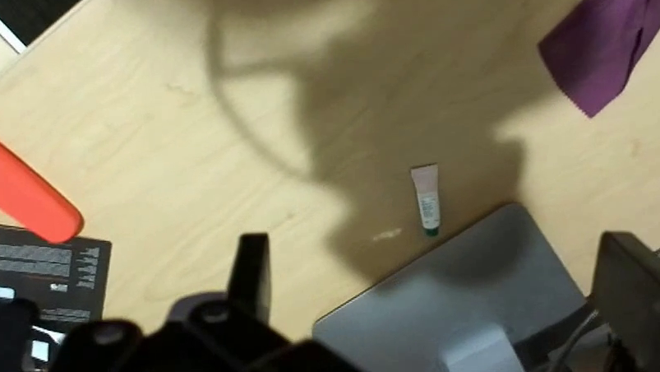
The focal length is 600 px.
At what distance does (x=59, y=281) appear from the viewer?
0.539 metres

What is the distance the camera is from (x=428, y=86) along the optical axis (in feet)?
1.622

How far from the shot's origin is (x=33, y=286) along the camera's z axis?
53.6cm

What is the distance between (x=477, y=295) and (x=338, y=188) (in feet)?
0.615

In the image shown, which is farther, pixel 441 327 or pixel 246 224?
pixel 441 327

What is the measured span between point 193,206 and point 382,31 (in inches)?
8.55

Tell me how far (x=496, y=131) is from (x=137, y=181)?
30.9cm

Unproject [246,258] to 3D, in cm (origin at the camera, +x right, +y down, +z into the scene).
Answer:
(-1.9, 1.7, 14.0)

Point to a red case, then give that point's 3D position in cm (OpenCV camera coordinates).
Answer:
[16, 187], at (-25.0, 0.1, 47.8)

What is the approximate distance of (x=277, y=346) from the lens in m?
0.102

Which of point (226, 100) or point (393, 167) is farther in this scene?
point (393, 167)

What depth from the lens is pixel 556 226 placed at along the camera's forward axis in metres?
0.580

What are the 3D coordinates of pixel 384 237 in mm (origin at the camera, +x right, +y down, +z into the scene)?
(50, 48, 564)

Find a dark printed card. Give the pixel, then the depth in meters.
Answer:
[40, 265], 0.528 meters

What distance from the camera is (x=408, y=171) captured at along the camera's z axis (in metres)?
0.532

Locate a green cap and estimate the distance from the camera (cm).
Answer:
[431, 231], 56.1 cm

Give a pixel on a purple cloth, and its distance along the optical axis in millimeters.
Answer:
(615, 31), 481 millimeters

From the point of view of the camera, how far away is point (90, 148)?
1.597 feet

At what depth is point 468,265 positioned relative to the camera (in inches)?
22.90

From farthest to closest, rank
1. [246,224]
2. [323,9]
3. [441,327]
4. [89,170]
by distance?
[441,327] → [246,224] → [89,170] → [323,9]

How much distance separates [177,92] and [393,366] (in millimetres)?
362
